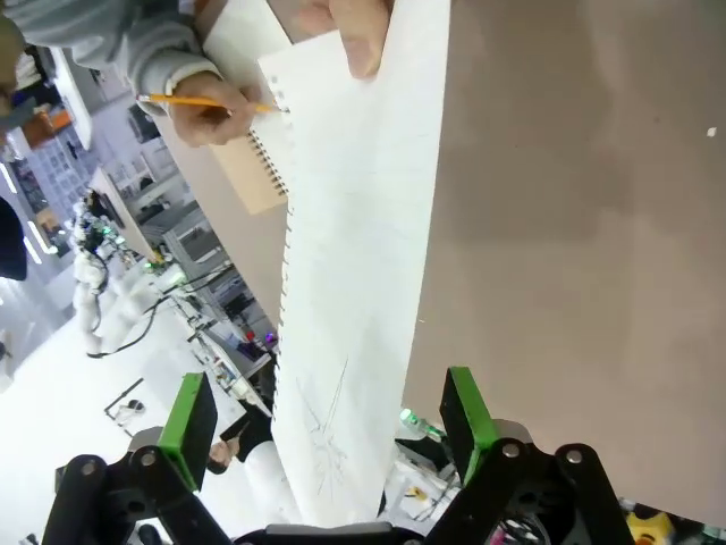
How far away from the viewer does the spot at pixel (500, 323) sit? [metres] No need to be exact. Answer in JSON.

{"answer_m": 0.34}

Find the real distance, not the image one, between the spot at pixel (588, 112) and the spot at pixel (500, 323). [metres] No need to be exact. Answer in JSON.

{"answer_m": 0.20}

How far away does the spot at pixel (592, 265) sit from the point where this was shot? [metres] No need to be exact. Answer in JSON.

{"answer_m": 0.24}

how far away is the spot at pixel (140, 181) from the camera in this shot
[metres] No need to be exact. Answer in JSON.

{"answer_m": 4.23}

camera to the spot at pixel (462, 47) distance pls
[metres] No need to be exact. Answer in JSON.

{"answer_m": 0.21}

Where along the depth axis is the spot at pixel (588, 112), counting from the camera? [metres] No need to be exact. Answer in JSON.

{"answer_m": 0.18}

how far is the spot at pixel (140, 181) from the spot at pixel (508, 337) in real life
[metres] No need to be exact. Answer in JSON.

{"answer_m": 4.90}

